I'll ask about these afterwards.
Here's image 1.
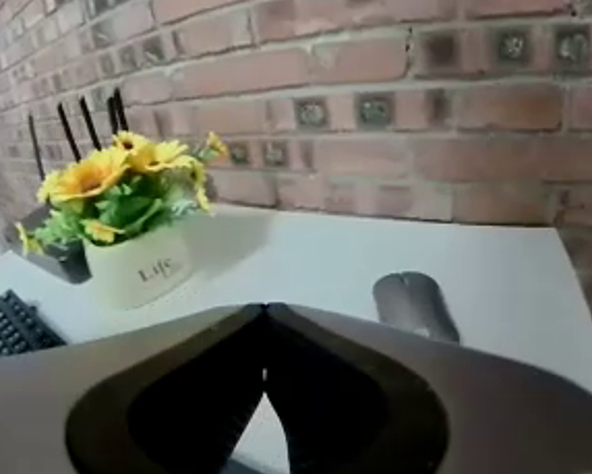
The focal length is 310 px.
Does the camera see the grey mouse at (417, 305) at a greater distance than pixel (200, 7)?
no
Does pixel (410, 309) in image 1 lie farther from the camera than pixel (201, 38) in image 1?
no
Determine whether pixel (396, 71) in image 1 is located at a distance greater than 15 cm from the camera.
yes
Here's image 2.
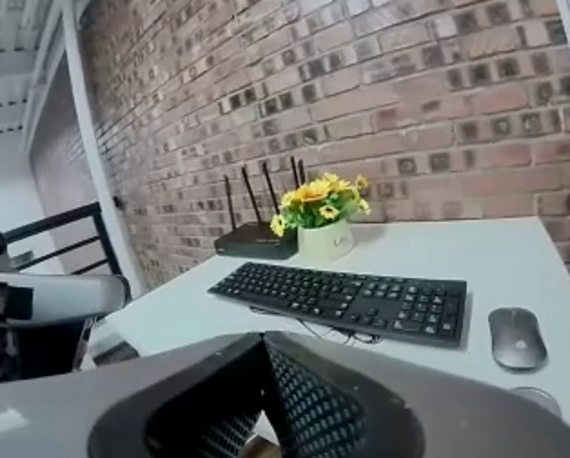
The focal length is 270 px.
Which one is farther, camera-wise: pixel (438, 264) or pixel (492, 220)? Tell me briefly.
Looks like pixel (492, 220).
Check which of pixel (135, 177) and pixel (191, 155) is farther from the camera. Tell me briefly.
Pixel (135, 177) is the farther one.
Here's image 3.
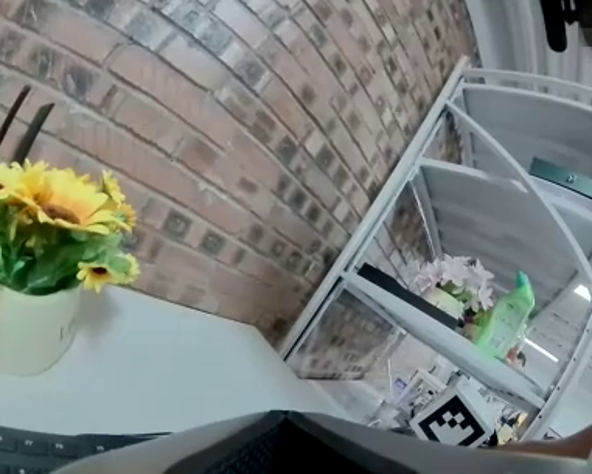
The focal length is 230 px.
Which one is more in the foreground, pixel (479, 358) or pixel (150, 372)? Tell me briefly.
Pixel (150, 372) is closest.
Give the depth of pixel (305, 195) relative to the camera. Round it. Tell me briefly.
56 cm from the camera.
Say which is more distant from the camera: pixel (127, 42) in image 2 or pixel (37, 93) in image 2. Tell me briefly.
Pixel (37, 93) in image 2 is farther.
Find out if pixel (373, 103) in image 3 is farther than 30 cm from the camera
yes
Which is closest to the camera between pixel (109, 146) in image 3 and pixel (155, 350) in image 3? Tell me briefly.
Looks like pixel (155, 350) in image 3.
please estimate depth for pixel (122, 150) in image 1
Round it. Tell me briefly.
The camera is 28 cm from pixel (122, 150) in image 1.
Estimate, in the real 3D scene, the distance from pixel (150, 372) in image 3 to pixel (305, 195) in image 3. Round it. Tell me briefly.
Around 47 cm.
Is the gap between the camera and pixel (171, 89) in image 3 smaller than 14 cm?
no
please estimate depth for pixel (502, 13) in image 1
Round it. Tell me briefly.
Somewhere near 23 cm.
